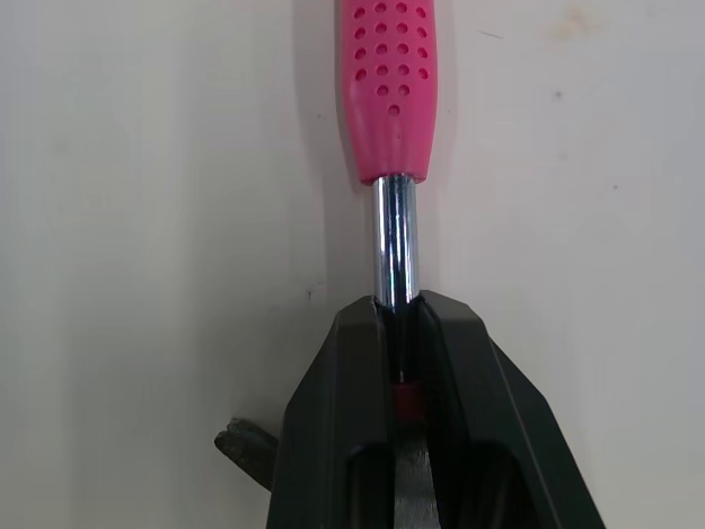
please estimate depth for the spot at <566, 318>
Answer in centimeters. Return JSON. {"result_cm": 9.9}
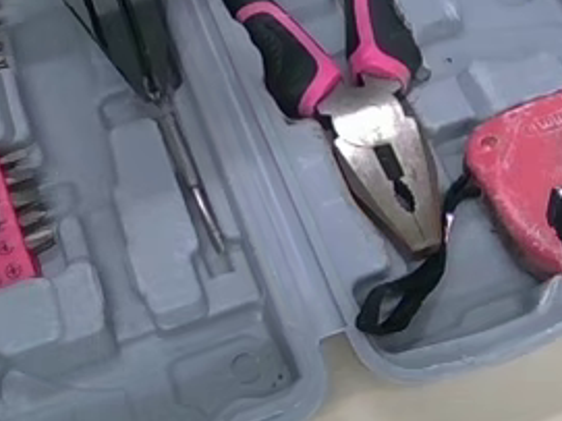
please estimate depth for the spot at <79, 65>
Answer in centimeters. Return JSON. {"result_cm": 26.9}
